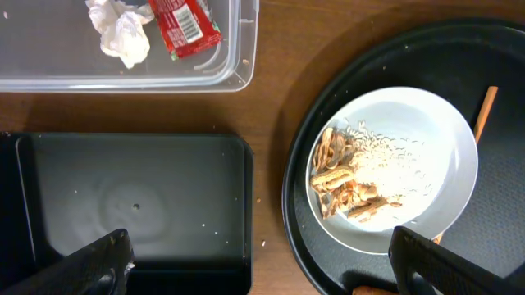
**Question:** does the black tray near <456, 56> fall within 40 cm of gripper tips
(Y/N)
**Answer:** Y.

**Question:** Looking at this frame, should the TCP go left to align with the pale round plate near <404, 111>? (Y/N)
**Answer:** N.

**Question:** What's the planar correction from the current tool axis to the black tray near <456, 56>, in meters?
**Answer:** 0.208 m to the right, 0.035 m up.

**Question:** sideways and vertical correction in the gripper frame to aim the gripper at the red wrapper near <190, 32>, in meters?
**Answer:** 0.069 m to the left, 0.060 m up.

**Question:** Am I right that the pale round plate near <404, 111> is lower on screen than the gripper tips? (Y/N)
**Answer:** N.

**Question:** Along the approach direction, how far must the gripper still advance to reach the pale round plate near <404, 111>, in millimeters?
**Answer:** Approx. 206 mm.

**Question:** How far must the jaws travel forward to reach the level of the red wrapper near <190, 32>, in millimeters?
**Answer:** Approx. 204 mm.

